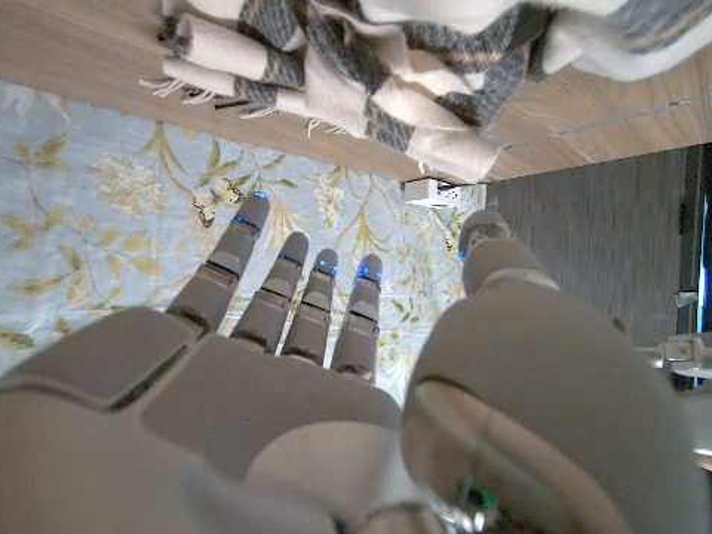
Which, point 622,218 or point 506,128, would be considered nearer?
point 506,128

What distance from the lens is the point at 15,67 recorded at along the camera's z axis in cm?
31.9

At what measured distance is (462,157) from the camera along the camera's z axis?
24.1cm

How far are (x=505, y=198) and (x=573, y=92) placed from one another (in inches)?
68.53

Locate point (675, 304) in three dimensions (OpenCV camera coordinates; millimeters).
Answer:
(1326, 150, 1504)

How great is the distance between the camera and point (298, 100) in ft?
1.037

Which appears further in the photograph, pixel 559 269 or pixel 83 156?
pixel 559 269

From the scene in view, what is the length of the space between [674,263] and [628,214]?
257 mm

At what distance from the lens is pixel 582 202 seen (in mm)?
1762

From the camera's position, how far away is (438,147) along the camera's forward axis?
0.241 meters

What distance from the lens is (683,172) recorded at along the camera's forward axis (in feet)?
4.929

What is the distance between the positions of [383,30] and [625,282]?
6.253 ft

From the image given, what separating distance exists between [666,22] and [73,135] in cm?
53.2

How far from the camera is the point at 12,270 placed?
347mm

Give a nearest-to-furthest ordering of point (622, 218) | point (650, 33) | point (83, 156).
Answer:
1. point (650, 33)
2. point (83, 156)
3. point (622, 218)

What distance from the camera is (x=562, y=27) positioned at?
0.176 m

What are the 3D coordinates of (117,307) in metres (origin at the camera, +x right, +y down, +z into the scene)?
(-0.323, 0.051, 0.417)

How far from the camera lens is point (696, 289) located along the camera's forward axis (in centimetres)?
145.8

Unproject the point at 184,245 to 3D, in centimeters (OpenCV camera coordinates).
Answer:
(-25.9, -3.0, 47.6)

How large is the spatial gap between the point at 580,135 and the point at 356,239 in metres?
0.402

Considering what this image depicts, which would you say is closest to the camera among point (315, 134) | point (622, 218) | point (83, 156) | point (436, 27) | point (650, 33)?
point (650, 33)

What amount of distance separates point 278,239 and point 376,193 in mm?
275

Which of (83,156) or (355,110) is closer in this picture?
(355,110)
